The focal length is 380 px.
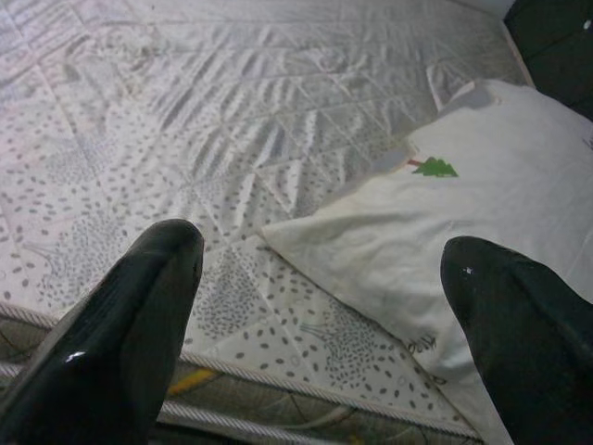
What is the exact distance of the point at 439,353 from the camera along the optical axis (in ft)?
1.160

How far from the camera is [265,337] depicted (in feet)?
1.260

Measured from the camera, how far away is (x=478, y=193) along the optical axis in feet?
1.265

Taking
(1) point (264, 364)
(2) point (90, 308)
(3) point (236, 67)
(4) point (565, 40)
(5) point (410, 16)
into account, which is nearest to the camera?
(2) point (90, 308)

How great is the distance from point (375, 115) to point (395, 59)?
244mm

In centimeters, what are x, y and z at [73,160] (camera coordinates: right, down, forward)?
(-27.2, -7.4, 44.5)

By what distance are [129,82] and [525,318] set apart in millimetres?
613

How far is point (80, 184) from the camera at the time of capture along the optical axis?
0.428m

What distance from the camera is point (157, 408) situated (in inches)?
3.03

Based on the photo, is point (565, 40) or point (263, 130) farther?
point (565, 40)

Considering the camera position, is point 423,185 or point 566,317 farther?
point 423,185

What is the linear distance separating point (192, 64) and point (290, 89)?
16.8 centimetres

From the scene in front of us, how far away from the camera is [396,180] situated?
40.5 centimetres

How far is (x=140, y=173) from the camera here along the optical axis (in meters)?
0.460

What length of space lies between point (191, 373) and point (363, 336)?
0.184 metres

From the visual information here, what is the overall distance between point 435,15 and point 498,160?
85.8 cm

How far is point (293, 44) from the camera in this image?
2.484 feet

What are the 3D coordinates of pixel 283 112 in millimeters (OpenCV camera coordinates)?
(-30, -180, 614)

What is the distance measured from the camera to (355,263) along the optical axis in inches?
15.25

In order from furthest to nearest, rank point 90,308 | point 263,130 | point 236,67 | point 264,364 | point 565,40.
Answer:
point 565,40
point 236,67
point 263,130
point 264,364
point 90,308

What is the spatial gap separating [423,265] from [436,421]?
167mm

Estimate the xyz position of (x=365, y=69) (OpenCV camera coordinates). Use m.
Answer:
(0.131, -0.320, 0.783)

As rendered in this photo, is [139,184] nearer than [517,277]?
No
